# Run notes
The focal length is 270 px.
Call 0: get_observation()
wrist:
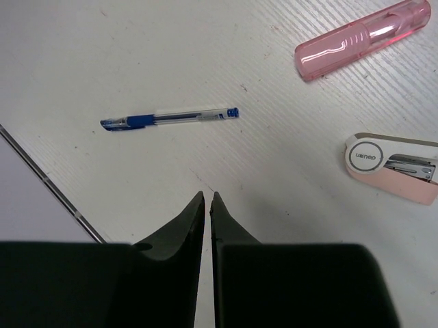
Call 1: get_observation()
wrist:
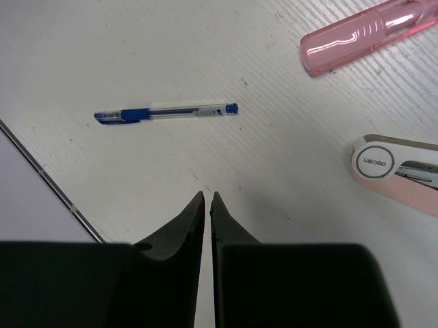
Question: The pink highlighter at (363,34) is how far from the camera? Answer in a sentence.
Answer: From the viewpoint of this photo, the pink highlighter at (363,34) is 6.4 inches away.

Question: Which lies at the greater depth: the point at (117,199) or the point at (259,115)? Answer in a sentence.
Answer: Between the point at (117,199) and the point at (259,115), the one lying at greater depth is the point at (117,199).

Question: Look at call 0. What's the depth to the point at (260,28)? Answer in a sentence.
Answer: The z-distance from the camera to the point at (260,28) is 8.4 inches.

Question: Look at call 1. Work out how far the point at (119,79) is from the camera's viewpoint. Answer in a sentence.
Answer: The estimated depth of the point at (119,79) from the camera is 10.0 inches.

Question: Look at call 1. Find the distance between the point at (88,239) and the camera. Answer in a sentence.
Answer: The point at (88,239) sits 13.0 inches from the camera.

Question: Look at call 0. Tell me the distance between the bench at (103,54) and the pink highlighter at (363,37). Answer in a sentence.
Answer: Measured point to point, the bench at (103,54) and the pink highlighter at (363,37) are 9.2 inches apart.

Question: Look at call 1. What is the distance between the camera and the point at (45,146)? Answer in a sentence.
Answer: The point at (45,146) sits 12.6 inches from the camera.

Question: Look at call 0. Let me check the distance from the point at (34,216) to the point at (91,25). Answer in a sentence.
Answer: The distance separating the point at (34,216) and the point at (91,25) is roughly 10.5 inches.

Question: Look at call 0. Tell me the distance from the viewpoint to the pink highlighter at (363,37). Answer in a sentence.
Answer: Measured from the camera, the pink highlighter at (363,37) is 7.1 inches away.

